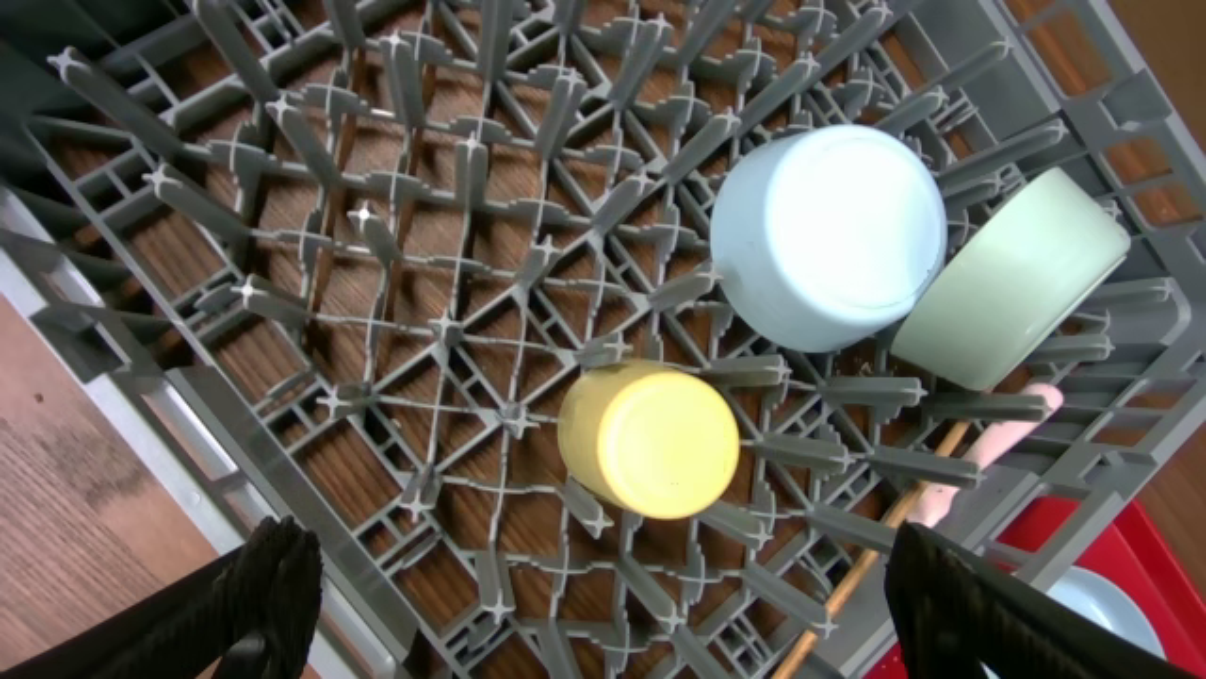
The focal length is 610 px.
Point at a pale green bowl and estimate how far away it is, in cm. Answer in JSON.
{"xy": [1048, 246], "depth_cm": 25.7}
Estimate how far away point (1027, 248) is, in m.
0.259
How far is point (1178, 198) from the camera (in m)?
0.345
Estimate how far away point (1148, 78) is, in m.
0.322
